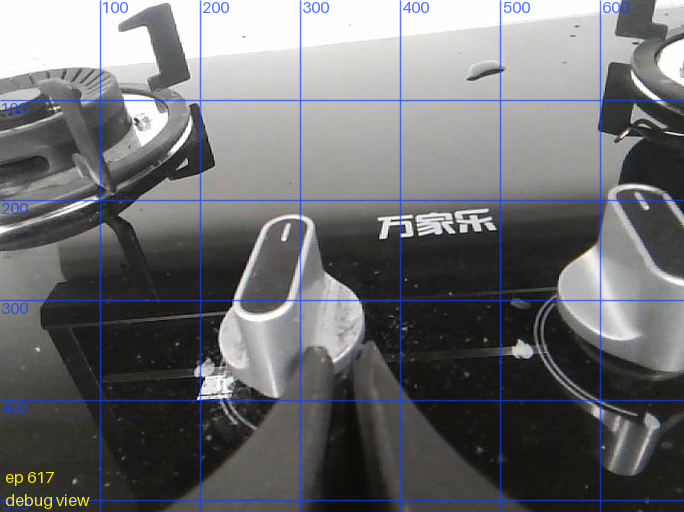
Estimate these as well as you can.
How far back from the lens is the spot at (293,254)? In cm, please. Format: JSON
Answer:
{"estimate_cm": 14.3}
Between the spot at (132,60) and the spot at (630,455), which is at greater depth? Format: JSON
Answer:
{"estimate": "spot at (132,60)"}
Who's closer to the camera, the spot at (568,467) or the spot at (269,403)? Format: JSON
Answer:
{"estimate": "spot at (568,467)"}
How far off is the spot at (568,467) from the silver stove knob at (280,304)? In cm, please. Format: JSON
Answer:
{"estimate_cm": 8.0}
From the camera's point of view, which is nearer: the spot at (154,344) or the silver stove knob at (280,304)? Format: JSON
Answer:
{"estimate": "silver stove knob at (280,304)"}
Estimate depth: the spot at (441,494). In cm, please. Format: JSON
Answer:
{"estimate_cm": 6.4}
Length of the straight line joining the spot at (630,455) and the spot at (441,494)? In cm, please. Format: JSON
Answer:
{"estimate_cm": 9.0}
